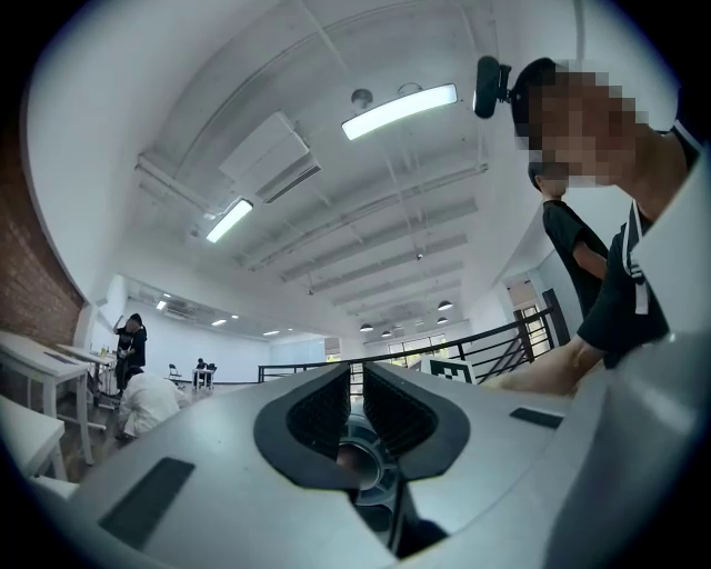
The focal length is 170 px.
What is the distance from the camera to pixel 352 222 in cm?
300.0

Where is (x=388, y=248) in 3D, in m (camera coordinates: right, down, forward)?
(0.836, -0.876, 4.056)

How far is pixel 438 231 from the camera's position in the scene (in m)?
3.65

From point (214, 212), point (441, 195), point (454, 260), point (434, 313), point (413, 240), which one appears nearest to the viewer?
point (214, 212)

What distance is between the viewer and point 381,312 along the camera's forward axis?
6470mm

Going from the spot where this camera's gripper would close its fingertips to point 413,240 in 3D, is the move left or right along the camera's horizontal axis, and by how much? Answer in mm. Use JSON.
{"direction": "right", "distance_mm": 1372}

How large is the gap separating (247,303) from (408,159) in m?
4.36

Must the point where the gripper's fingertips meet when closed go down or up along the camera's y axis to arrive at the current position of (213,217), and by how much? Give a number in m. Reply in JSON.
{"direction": "up", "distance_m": 0.923}

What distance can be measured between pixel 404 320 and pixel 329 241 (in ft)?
14.44

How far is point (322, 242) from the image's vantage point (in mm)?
3622

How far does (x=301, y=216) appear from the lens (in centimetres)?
284.2

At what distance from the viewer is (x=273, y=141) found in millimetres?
1188

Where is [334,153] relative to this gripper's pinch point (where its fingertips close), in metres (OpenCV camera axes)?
(-0.266, -1.798, 1.818)

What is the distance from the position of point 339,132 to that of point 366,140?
369mm

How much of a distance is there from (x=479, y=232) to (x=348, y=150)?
3.82m

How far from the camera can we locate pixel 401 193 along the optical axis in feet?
8.64

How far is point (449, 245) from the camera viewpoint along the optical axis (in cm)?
392.9

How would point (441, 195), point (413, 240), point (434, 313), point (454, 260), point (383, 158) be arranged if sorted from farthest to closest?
1. point (434, 313)
2. point (454, 260)
3. point (413, 240)
4. point (441, 195)
5. point (383, 158)

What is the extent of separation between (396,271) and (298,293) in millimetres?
3027

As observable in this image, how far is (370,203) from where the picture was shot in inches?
108.02

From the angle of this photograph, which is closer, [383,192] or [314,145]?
[314,145]

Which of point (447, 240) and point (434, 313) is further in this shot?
point (434, 313)

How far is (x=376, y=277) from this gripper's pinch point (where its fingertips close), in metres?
4.95

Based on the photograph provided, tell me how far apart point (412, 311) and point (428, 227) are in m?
3.68

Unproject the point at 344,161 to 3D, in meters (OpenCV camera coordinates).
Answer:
(-0.131, -1.716, 2.064)

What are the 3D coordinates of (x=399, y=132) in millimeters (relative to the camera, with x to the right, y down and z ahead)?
(595, -1997, 1748)
